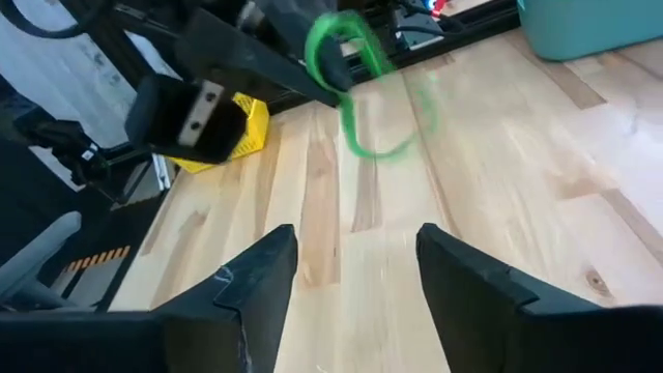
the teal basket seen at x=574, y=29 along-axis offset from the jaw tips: 274 millimetres
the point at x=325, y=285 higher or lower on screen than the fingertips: Lower
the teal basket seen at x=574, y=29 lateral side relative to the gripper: Right
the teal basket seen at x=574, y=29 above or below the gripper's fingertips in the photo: Above
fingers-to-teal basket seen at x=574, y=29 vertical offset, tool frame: Up 83 millimetres
